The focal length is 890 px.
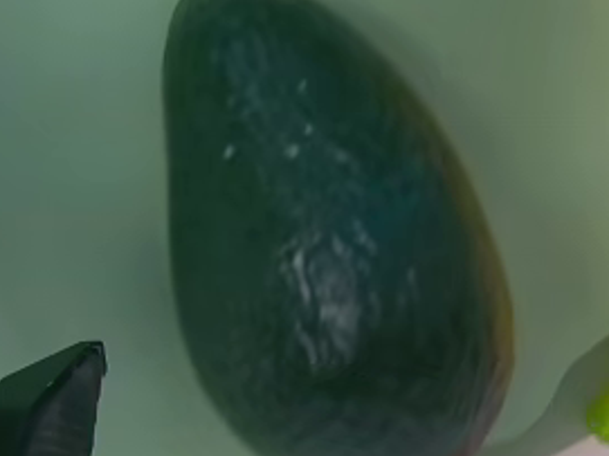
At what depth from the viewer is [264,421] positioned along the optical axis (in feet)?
0.48

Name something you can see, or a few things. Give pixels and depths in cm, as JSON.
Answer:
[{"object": "avocado", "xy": [326, 322], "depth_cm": 14.2}]

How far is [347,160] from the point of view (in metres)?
0.15

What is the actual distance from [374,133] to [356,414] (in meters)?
0.05

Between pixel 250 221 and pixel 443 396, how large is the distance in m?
0.04

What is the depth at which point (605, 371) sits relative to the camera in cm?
21.7

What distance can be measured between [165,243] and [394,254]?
45 millimetres

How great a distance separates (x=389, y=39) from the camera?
0.552 feet

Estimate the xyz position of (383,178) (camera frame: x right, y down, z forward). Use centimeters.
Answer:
(1.3, -0.8, 14.7)

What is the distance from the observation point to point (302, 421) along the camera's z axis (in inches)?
5.74

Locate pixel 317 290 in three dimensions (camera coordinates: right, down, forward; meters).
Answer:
(0.002, 0.010, 0.142)

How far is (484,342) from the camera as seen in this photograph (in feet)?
0.51

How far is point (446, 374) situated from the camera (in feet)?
0.49

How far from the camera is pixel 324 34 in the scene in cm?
15.5
